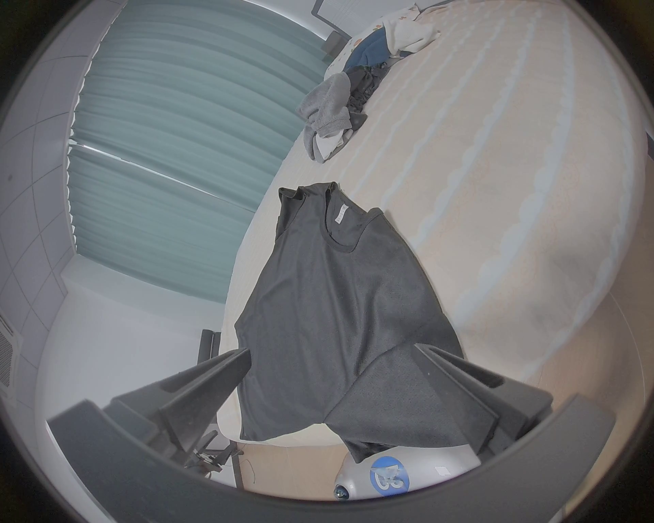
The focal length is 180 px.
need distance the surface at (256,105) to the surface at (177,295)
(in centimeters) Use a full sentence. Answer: The direct distance between the surface at (256,105) and the surface at (177,295) works out to 250.6 centimeters.
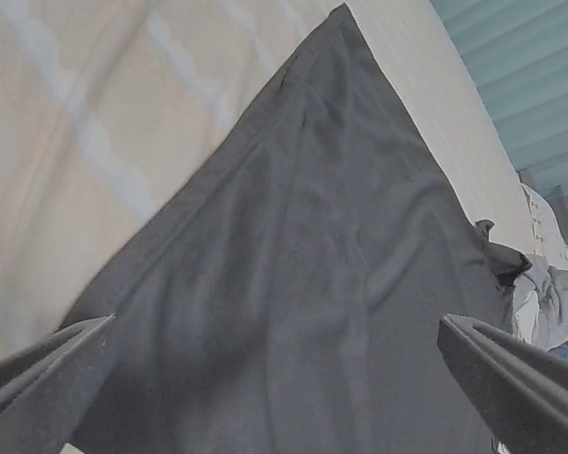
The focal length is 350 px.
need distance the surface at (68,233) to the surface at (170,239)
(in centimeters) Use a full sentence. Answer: The direct distance between the surface at (68,233) and the surface at (170,239) works out to 4.5 centimeters.
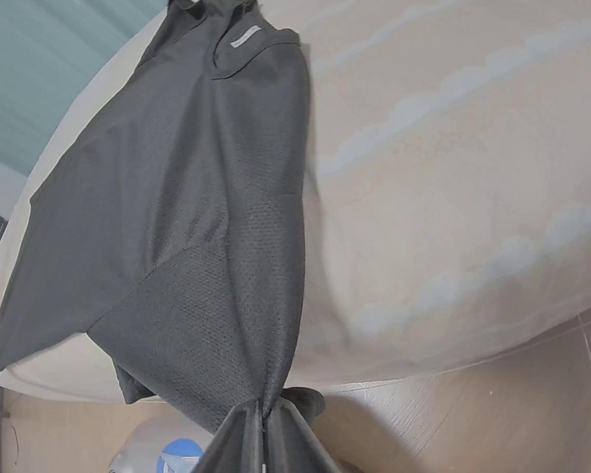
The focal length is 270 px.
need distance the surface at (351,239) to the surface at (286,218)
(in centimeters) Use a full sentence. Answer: The direct distance between the surface at (351,239) and the surface at (286,218) works out to 2.9 centimeters.
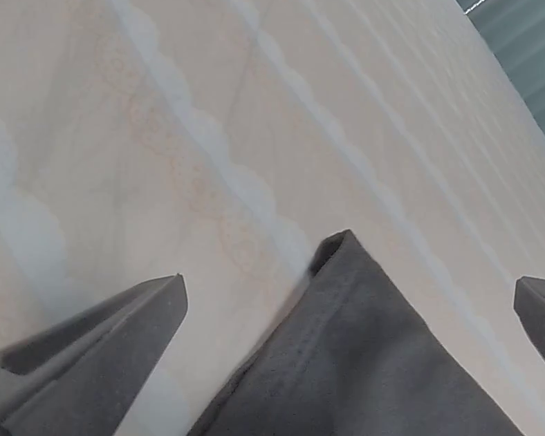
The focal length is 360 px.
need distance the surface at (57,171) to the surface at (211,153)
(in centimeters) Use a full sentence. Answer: The direct distance between the surface at (57,171) and the surface at (211,153) works out to 5.7 centimeters.
